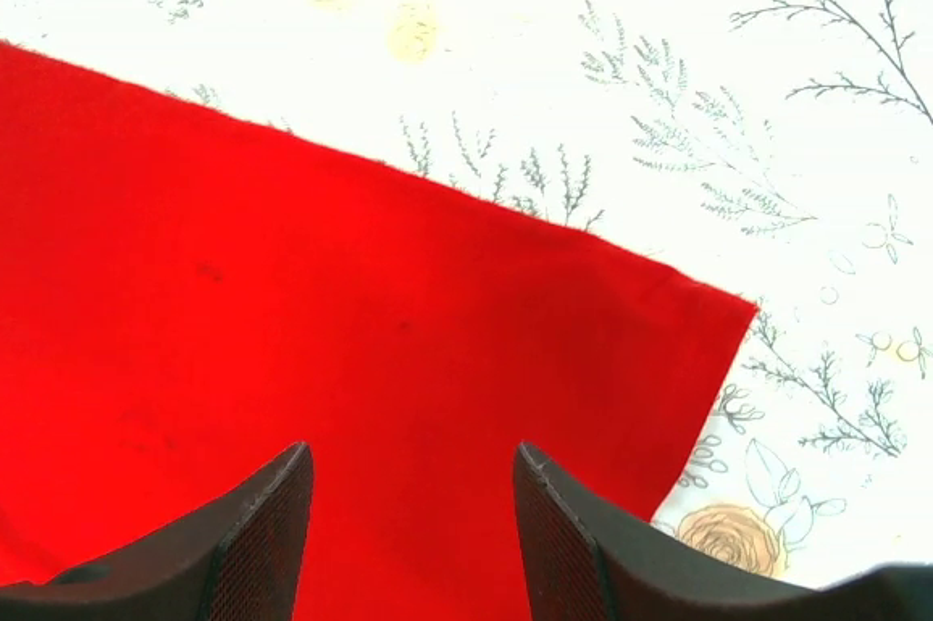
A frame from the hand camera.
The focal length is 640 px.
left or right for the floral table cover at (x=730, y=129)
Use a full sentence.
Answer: To center on the floral table cover at (x=730, y=129), the arm must translate right.
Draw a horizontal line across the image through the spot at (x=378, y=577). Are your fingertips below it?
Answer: No.
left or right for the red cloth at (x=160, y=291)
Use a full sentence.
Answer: To center on the red cloth at (x=160, y=291), the arm must translate left.
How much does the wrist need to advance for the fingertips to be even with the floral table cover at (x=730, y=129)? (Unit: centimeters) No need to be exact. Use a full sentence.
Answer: In the gripper's forward direction, the gap from the tips to the floral table cover at (x=730, y=129) measures 12 centimeters.
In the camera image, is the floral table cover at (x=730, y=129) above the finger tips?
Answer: Yes.
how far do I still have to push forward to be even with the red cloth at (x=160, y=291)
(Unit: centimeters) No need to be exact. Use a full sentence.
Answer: The fingertips would draw level with the red cloth at (x=160, y=291) after a forward move of 11 centimeters.
